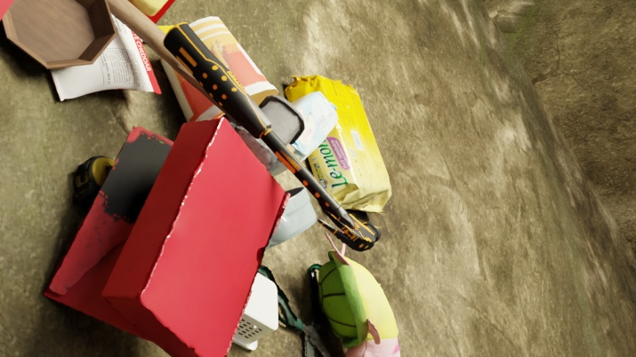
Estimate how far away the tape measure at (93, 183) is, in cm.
86.8
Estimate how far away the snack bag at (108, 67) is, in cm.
94.2
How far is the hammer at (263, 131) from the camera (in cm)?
84.5
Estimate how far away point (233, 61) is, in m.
0.992
